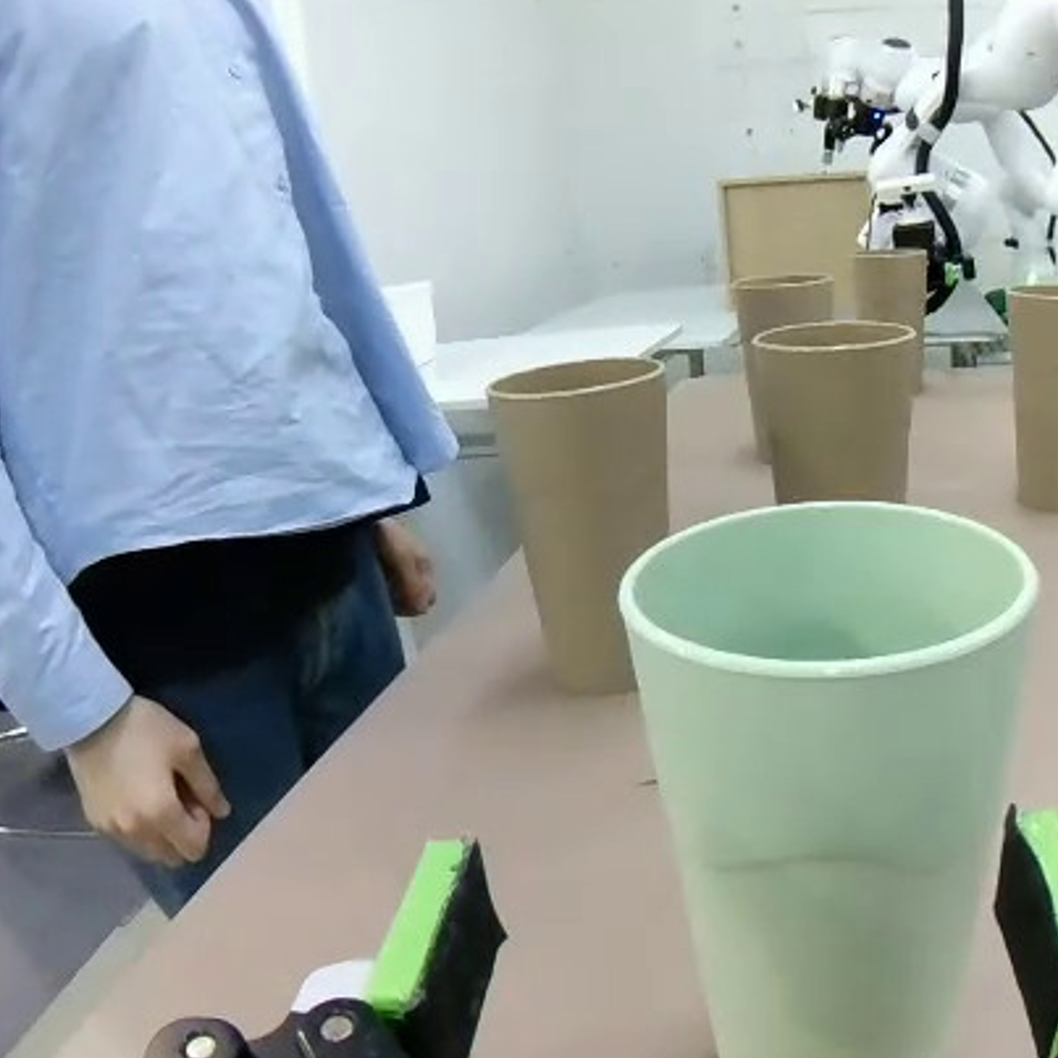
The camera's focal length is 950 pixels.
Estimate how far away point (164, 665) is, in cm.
58.6
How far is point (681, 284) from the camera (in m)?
3.675
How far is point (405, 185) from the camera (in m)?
2.244
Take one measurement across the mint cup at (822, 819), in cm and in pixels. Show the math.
True size ≈ 7.1 cm
Opposite edges: (676, 849), (1003, 784)
Size in pixels = √((1003 - 676)² + (849 - 784)²) = 333 px
